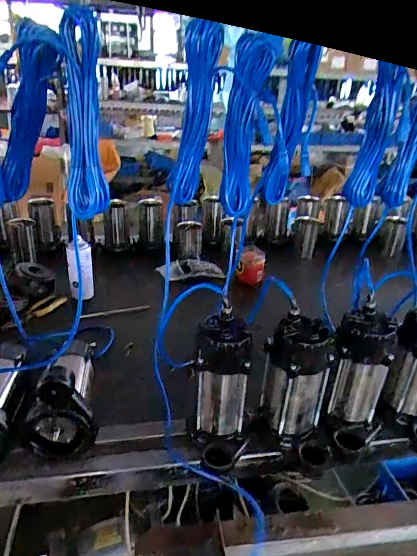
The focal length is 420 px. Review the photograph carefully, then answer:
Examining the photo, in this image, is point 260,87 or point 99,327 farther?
point 99,327

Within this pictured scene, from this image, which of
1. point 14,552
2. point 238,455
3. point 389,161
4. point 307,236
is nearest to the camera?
point 238,455

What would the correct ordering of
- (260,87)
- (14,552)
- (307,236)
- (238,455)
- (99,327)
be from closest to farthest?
1. (238,455)
2. (260,87)
3. (99,327)
4. (14,552)
5. (307,236)

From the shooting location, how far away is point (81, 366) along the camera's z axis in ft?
2.697

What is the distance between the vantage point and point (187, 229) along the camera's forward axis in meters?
1.504

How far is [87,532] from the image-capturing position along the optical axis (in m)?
1.172

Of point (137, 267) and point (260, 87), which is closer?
point (260, 87)

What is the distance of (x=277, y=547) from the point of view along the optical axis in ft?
1.974

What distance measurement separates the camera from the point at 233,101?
0.822 m

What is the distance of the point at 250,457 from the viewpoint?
29.03 inches

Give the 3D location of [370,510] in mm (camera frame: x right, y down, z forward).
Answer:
(251, 361, 645)

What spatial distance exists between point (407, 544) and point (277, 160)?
71.0 cm

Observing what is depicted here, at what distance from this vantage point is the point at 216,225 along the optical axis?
1515 mm

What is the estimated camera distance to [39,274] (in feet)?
3.847

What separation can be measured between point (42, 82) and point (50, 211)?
2.498ft

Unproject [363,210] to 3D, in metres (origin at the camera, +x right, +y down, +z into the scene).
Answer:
(0.629, -0.272, 1.682)

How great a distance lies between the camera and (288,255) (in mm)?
1674

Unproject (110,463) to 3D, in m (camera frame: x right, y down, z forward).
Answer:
(-0.164, 0.312, 0.698)

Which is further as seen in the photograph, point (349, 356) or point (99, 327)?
point (99, 327)

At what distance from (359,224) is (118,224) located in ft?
3.234

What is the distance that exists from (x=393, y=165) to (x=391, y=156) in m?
0.031

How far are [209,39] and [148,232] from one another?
0.853 metres

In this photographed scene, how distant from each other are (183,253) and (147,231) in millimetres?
165
